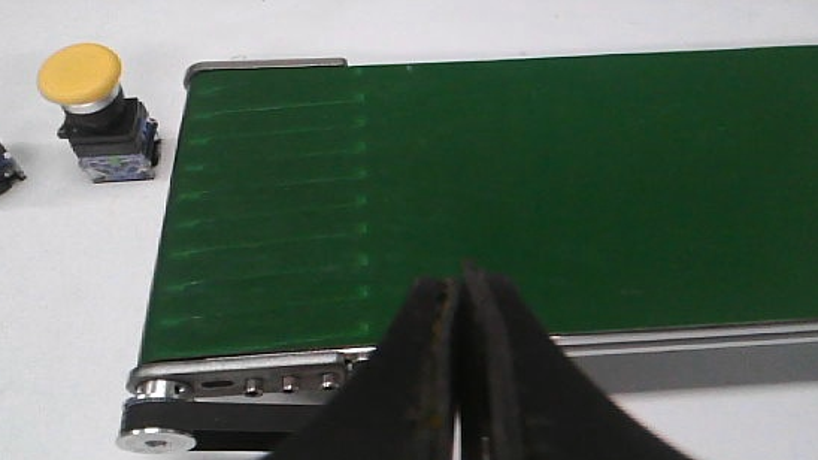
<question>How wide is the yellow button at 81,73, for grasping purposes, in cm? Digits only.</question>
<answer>3.7</answer>
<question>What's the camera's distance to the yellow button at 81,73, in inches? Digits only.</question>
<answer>14.0</answer>
